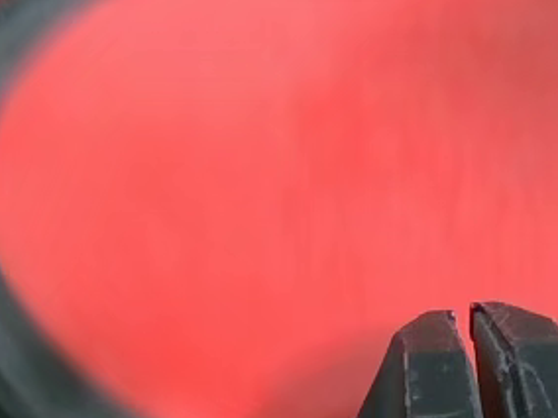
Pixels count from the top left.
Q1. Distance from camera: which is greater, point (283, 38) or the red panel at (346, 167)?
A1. point (283, 38)

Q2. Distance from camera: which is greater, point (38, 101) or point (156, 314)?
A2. point (38, 101)

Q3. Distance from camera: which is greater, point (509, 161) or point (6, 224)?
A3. point (509, 161)

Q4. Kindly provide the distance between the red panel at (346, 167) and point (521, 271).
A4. 35 millimeters

